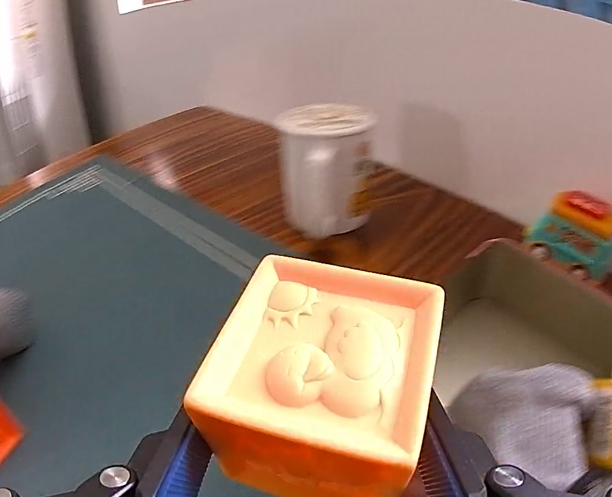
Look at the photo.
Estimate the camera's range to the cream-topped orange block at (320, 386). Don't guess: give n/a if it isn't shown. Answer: 89 millimeters
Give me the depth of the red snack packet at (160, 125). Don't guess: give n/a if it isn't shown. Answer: n/a
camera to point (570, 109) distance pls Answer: 305 millimeters
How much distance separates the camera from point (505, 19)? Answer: 314 millimeters
